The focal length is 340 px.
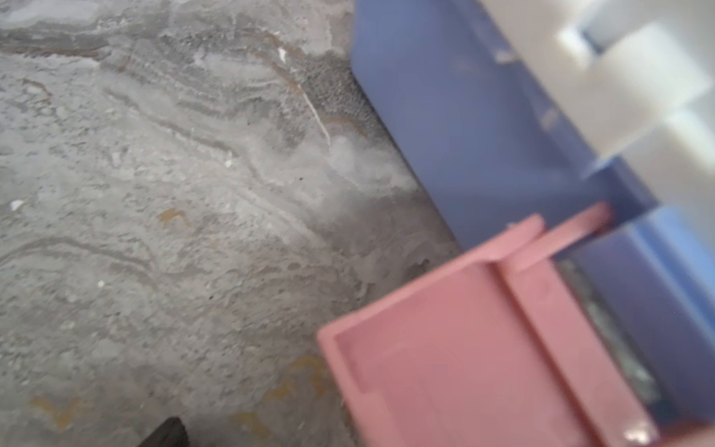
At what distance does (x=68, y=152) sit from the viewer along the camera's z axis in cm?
12.2

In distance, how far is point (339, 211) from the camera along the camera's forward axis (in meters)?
0.128

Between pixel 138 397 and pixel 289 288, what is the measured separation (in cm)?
5.3

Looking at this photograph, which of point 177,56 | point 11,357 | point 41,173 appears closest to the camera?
point 11,357

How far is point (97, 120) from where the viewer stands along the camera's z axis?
128mm

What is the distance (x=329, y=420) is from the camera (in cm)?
10.2

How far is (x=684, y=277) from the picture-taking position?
0.052 meters

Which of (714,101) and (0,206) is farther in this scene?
(0,206)

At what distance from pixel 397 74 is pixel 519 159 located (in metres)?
0.053

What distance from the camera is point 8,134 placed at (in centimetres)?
12.2

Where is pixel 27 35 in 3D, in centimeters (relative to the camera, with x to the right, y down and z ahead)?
(-13.7, -7.3, 13.8)

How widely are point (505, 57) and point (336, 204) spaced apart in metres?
0.075

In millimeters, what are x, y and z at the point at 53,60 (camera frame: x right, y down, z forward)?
(-123, -61, 135)

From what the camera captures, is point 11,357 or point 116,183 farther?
point 116,183

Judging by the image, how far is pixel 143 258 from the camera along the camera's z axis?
112mm

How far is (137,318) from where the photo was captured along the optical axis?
0.345 ft

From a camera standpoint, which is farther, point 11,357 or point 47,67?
point 47,67

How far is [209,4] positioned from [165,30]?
2.3 centimetres

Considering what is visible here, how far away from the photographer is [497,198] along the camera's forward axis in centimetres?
9.5

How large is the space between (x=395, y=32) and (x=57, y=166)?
12.6cm

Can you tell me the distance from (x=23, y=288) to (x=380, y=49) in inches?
5.43

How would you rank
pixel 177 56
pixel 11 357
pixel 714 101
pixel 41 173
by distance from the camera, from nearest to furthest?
pixel 714 101, pixel 11 357, pixel 41 173, pixel 177 56

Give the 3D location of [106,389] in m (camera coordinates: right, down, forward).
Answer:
(-0.075, 0.046, 0.097)
